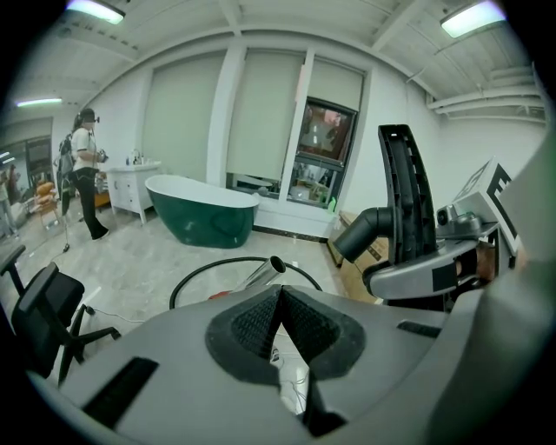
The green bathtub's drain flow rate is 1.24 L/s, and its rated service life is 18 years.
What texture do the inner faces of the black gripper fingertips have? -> A fine textured grid
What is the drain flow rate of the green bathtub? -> 1.24 L/s
I need to know which of the point seen at column 262, row 274 and the black hose seen at column 196, row 271 is farther from the camera. -> The black hose.
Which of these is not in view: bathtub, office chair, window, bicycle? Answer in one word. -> Bicycle
What distance separates point column 323, row 109 from the camera? -> Approximately 1.40 m.
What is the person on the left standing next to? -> The person is standing next to a white cabinet.
Work out how far point column 213, row 286 is from the camera's viewpoint. -> Approximately 0.91 m.
Tell me whether point column 289, row 232 is closer to the camera than point column 330, row 290. Answer yes or no. -> No.
